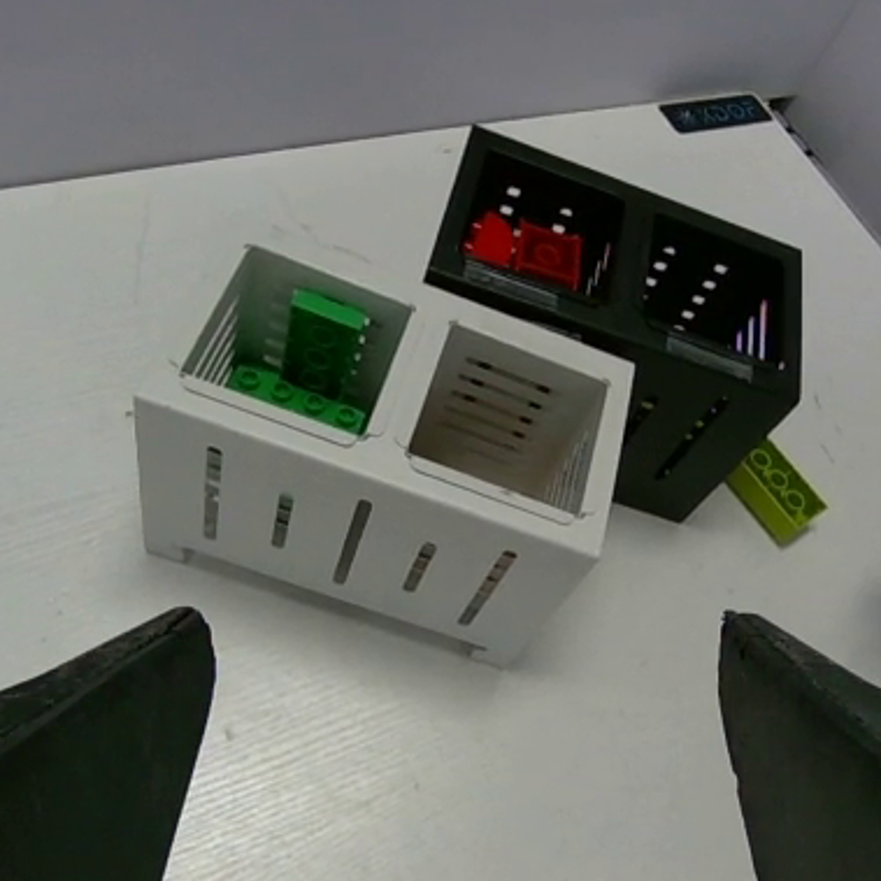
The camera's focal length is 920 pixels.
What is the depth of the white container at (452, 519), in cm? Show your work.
True span ≈ 18.1 cm
Edges: (162, 376), (606, 520)
Apparent span = √((606 − 162)² + (520 − 376)²) = 467 px
Distance from the camera = focal length × true span / apparent span = 920 × 18.1 / 467 = 35.7 cm
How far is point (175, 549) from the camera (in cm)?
43.7
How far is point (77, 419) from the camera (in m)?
0.468
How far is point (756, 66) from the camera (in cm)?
76.6
